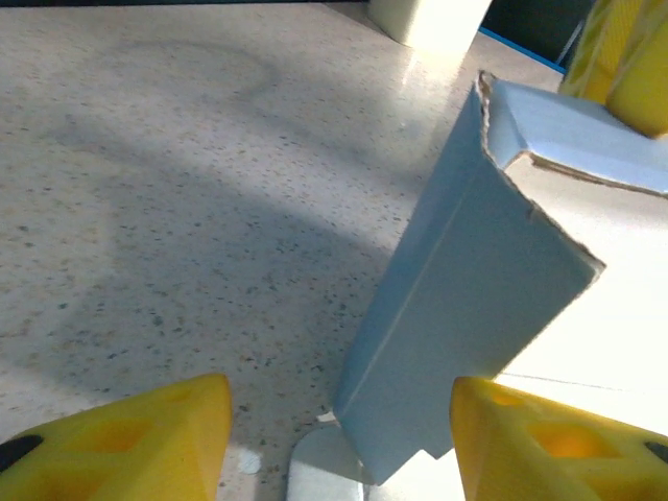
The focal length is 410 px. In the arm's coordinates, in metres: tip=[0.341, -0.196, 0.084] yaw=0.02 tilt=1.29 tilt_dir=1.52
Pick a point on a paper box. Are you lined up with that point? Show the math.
Paper box: pixel (470, 292)
Going straight down, the gripper lands at: (292, 492)
Error right in the picture ≈ 0.021 m
Error up in the picture ≈ 0.014 m
Picture right, in the arm's axes = (cos(yaw), sin(yaw)) = (cos(0.02), sin(0.02)) = (1.000, 0.020)
Picture up, in the arm's axes = (-sin(yaw), cos(yaw)) = (-0.020, 1.000)
Move = error right · picture right + error up · picture up = 0.021 · (1.000, 0.020) + 0.014 · (-0.020, 1.000) = (0.021, 0.014) m
Goal = tip + move = (0.341, -0.196) + (0.021, 0.014) = (0.362, -0.182) m
Length of the move = √(0.021² + 0.014²) = 0.025 m
Lined up (within 0.02 m)? 0.025 ≥ 0.02, so no
